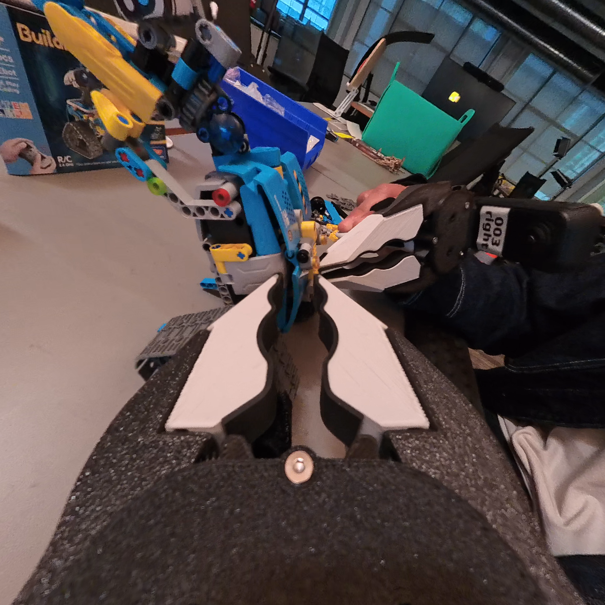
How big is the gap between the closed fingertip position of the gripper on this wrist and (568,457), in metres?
0.432

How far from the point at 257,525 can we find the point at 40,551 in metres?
0.160

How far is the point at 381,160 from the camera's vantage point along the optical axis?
109.8 centimetres

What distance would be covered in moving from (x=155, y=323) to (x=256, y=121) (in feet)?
1.448

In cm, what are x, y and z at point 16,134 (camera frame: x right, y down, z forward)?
(-26.9, -15.8, 23.9)

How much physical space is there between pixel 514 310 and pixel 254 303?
0.416 m

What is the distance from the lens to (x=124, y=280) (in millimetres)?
230

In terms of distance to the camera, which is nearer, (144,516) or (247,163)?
(144,516)

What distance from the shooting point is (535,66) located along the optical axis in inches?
176.49

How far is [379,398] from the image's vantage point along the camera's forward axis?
70 mm

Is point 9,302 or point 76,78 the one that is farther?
point 76,78

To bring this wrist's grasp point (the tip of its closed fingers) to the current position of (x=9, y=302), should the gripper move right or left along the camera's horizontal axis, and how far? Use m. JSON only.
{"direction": "left", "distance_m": 0.209}

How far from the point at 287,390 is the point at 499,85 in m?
6.397

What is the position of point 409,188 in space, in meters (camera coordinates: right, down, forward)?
(0.084, -0.090, 0.200)

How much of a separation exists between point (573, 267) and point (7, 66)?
1.522 feet

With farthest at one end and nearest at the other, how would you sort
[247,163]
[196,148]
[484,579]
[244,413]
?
[196,148] → [247,163] → [244,413] → [484,579]

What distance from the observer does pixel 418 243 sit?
0.230 metres

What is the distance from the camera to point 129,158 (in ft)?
0.364

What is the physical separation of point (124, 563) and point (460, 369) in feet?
1.206

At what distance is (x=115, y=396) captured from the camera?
17.1cm

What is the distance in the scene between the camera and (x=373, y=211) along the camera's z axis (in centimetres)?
21.8

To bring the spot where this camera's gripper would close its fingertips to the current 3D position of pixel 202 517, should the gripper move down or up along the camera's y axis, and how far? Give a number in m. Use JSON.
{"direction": "down", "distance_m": 0.052}

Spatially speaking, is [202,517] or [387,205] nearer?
[202,517]

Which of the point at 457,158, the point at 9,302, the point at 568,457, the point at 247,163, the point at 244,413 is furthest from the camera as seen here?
the point at 457,158

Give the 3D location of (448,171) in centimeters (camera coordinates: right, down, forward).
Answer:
(63.9, -57.6, 111.3)

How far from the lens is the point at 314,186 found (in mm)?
586

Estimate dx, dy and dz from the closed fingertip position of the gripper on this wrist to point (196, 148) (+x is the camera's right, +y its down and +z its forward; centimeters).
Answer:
(-19.3, -26.5, 30.8)
